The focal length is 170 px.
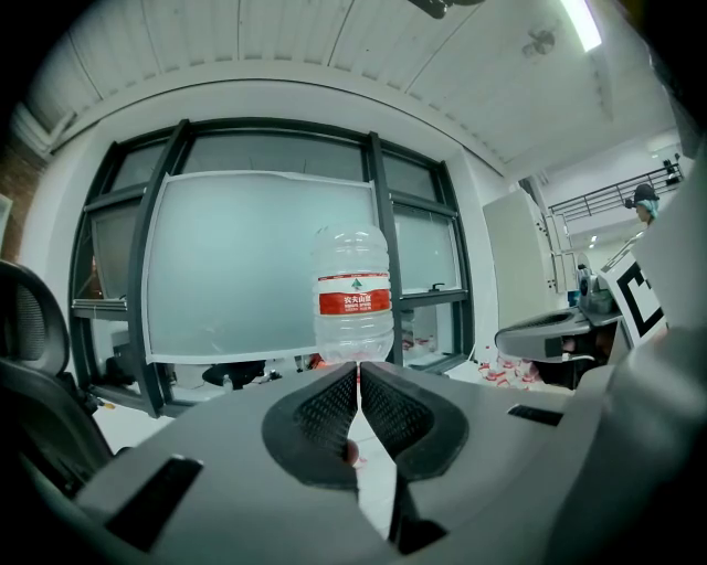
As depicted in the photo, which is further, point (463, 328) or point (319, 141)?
point (463, 328)

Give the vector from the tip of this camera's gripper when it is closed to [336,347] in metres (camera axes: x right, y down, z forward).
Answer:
(-0.054, 0.118, 0.309)

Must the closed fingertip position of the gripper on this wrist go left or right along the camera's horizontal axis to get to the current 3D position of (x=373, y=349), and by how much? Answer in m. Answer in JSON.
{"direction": "right", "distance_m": 0.045}

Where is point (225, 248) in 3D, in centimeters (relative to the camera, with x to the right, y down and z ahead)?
(-74.4, -19.3, 82.1)

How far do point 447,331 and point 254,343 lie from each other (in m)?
1.677

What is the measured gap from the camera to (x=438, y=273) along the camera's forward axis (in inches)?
53.70

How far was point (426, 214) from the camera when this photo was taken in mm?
1392

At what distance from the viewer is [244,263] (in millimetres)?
858

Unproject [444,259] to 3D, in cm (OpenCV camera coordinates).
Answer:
(83.2, -20.4, 141.8)

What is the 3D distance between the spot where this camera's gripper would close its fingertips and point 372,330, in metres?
0.322

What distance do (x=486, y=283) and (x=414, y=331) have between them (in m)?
0.781

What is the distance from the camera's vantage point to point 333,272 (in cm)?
41.8

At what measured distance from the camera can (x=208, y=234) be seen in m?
0.782

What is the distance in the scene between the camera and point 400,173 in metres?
1.404

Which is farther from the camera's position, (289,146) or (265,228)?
(289,146)

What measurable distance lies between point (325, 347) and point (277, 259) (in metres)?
0.692

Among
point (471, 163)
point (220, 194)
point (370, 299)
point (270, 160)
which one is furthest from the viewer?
point (471, 163)

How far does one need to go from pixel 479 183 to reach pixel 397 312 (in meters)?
1.584

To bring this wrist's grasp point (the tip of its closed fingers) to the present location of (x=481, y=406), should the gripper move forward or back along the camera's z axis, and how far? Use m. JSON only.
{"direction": "back", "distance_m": 0.066}

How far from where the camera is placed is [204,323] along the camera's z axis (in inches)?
29.45

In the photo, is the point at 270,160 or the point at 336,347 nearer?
the point at 336,347

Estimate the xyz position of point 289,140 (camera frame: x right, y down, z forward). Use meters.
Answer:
(-0.525, -1.161, 1.074)

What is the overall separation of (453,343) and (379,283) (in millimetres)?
1596

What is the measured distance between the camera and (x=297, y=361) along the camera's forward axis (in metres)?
1.003

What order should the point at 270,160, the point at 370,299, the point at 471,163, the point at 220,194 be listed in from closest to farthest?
the point at 370,299 → the point at 220,194 → the point at 270,160 → the point at 471,163

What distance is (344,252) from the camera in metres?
0.422

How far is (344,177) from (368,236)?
1.058 metres
